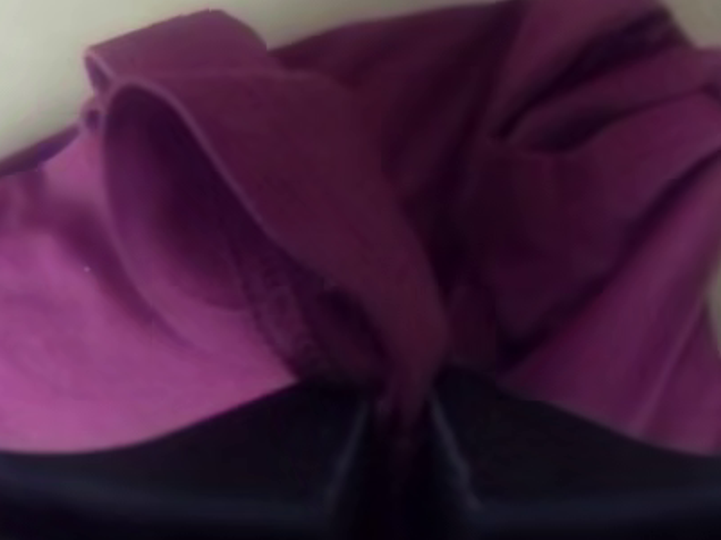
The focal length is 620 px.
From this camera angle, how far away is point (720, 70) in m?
0.206

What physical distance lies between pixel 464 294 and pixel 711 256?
98mm

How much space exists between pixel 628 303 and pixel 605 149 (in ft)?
0.175

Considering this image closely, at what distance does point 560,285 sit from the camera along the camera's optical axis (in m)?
0.195

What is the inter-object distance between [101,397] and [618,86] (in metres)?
0.202

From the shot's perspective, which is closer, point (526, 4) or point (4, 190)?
point (4, 190)

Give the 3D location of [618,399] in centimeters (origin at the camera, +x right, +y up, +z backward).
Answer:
(8.3, -4.4, -18.7)

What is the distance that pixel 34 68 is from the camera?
0.586 ft

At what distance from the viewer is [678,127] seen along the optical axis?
0.203 metres

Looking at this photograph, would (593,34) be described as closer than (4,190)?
No

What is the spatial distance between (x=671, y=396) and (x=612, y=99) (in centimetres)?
10.9

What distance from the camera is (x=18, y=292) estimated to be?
0.556 feet

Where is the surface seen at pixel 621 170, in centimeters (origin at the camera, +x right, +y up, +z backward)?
(9.0, 3.3, -19.8)

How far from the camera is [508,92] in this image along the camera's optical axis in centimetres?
20.3

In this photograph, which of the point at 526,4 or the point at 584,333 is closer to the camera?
the point at 584,333

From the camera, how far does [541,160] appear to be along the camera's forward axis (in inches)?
7.73

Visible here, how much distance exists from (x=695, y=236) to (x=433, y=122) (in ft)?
0.343

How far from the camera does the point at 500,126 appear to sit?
203mm

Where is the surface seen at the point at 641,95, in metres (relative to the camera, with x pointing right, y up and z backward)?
(0.102, 0.062, -0.201)

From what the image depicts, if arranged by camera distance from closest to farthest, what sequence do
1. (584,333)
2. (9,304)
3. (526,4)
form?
(9,304)
(584,333)
(526,4)

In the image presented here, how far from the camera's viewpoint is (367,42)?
0.207 m

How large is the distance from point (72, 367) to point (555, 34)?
197 millimetres

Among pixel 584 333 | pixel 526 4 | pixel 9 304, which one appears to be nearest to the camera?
pixel 9 304
